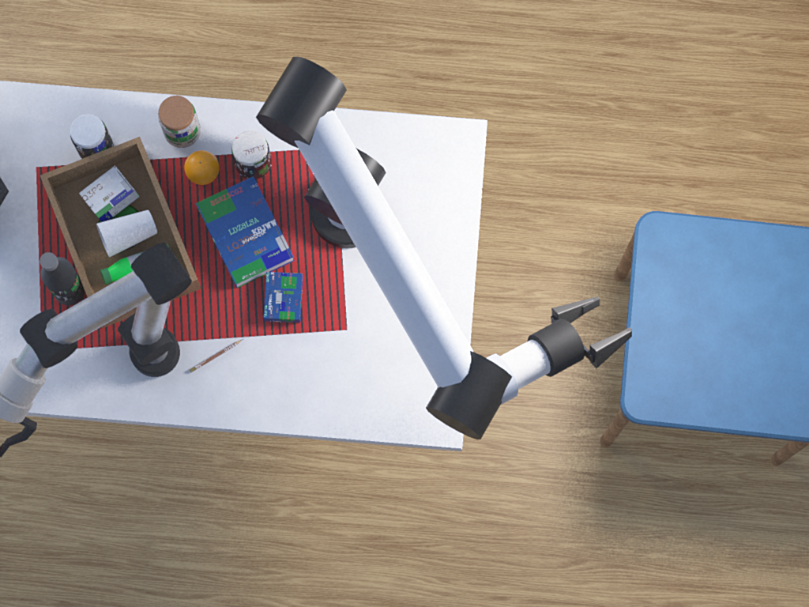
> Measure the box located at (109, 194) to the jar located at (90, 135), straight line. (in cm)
12cm
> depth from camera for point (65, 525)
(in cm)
426cm
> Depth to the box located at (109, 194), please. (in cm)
364cm
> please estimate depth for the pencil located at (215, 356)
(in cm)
364cm
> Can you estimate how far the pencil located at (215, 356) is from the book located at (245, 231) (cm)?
24cm
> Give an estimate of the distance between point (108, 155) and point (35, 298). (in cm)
30cm
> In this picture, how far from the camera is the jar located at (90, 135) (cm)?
362cm
